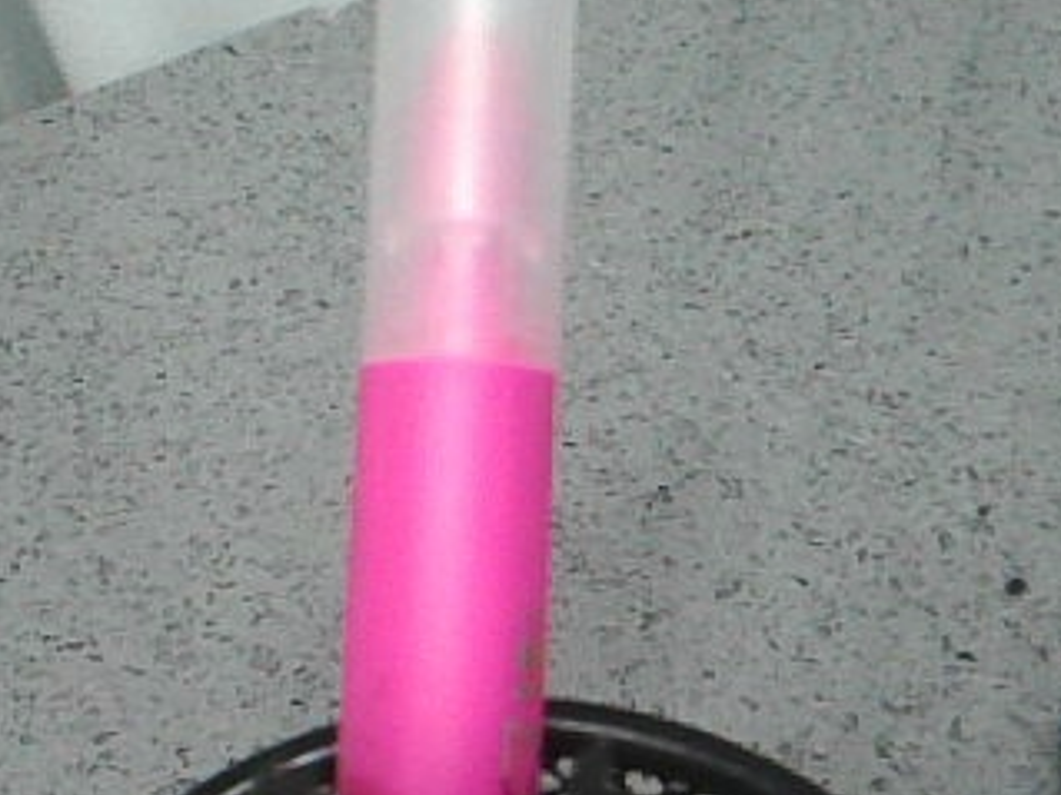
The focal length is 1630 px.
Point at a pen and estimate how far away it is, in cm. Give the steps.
Location: (470, 104)
Opposite edges: (352, 589), (548, 599)
Size in pixels = √((548 − 352)² + (599 − 589)²) = 196 px
Real size ≈ 1.2 cm
Depth = focal length × real size / size in pixels = 1630 × 1.2 / 196 = 10.0 cm
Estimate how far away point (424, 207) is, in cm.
10.3
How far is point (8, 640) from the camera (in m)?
0.277
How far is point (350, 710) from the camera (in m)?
0.103
